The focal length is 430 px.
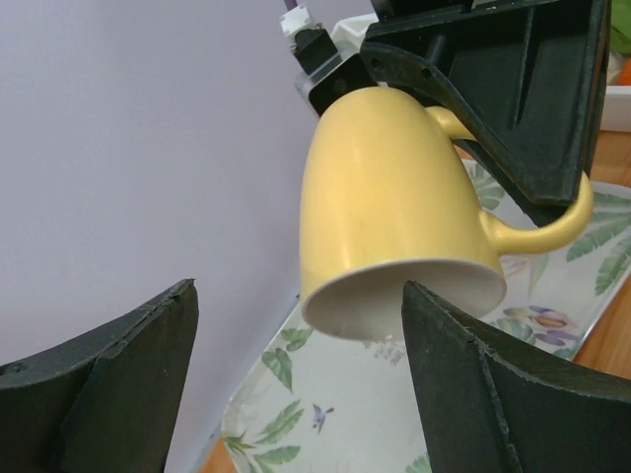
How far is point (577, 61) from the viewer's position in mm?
162

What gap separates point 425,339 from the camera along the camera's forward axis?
122mm

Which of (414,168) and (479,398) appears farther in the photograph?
(414,168)

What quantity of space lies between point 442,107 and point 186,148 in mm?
383

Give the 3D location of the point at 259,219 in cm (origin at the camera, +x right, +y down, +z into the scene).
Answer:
(-7.6, -2.3, 57.5)

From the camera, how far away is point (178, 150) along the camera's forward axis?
500mm

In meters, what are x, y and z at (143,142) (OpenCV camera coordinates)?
(-0.195, -0.107, 0.476)

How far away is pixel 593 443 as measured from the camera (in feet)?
0.18

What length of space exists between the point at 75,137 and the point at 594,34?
0.45 m

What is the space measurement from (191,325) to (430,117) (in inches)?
5.02

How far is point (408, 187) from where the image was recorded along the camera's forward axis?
156 millimetres

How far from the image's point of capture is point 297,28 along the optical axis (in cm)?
24.1

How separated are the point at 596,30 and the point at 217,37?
0.45m

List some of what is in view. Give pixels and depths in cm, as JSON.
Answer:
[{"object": "yellow mug", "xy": [389, 217], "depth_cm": 15.1}]

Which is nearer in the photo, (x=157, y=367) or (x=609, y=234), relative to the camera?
(x=157, y=367)

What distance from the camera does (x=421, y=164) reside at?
162 millimetres

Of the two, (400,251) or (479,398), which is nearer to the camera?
(479,398)

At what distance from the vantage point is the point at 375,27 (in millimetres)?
209
